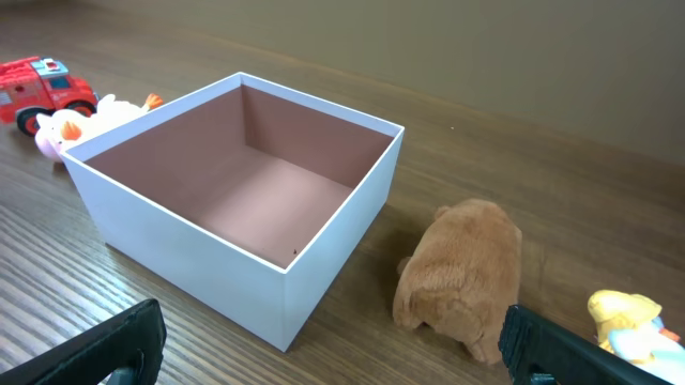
### What is the depth gap between the gripper fingertips and the tan plush toy seen at <457, 288>, along the approach direction only in mm?
~106 mm

### Estimate the left/right move needed to align the gripper with the tan plush toy seen at <457, 288>. In mm, please.
75 mm to the right

### Tell me the distance from the viewpoint to the white toy seen at <67, 128>. In mm, please.
~339 mm

### From the jaws, how far left or right is the white toy seen at <67, 128> in mm?
270 mm to the left

